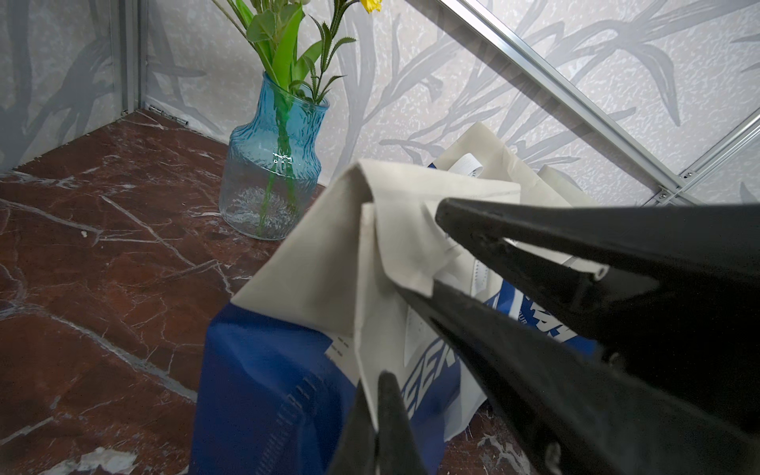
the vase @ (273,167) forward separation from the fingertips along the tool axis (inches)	10.9
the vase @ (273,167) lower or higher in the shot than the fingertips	higher
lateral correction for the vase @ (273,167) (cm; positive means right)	-13.4
